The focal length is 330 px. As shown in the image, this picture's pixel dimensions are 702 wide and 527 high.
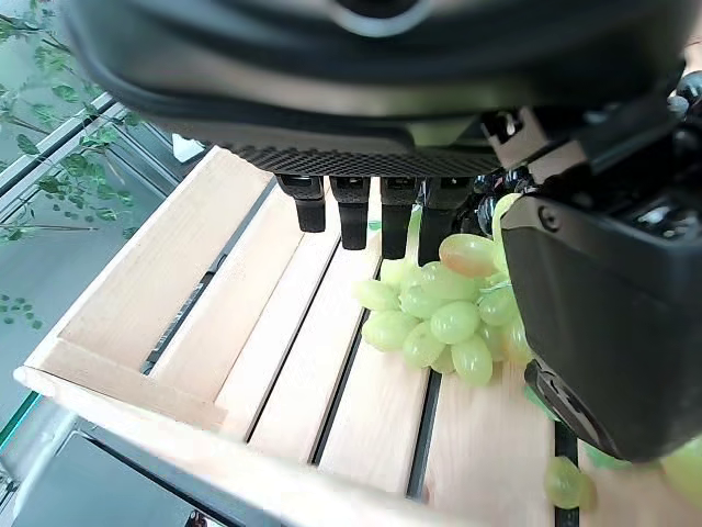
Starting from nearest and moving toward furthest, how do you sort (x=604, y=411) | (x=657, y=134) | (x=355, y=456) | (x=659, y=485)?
(x=657, y=134)
(x=604, y=411)
(x=659, y=485)
(x=355, y=456)

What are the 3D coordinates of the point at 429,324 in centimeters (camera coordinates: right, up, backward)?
(3.1, -2.5, -16.5)

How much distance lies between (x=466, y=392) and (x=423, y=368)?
0.032m

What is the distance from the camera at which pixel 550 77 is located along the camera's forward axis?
0.139 ft

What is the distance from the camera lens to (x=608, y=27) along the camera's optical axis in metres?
0.037

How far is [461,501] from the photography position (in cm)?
13.4

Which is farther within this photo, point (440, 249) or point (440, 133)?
point (440, 249)

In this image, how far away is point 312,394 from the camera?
0.715 ft

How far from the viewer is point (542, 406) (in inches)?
4.92

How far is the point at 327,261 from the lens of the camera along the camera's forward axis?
0.280 m

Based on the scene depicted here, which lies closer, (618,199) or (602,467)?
(618,199)

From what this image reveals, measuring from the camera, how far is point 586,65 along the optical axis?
0.041 meters

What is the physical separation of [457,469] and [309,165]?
5.66 inches

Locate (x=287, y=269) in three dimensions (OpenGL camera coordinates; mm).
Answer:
(-72, 5, -303)

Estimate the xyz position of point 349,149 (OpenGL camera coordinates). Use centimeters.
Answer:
(-0.3, 2.5, -6.6)

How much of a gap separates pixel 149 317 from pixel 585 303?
0.273 metres

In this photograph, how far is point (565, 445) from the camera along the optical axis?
6.14 inches

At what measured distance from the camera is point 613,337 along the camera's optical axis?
2.17 inches

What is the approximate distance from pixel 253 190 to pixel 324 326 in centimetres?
16.2

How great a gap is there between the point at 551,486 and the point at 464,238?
11.7cm

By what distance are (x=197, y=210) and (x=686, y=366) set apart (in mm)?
310

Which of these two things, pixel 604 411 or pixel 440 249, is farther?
pixel 440 249

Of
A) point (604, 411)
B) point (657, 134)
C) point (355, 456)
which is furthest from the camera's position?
point (355, 456)
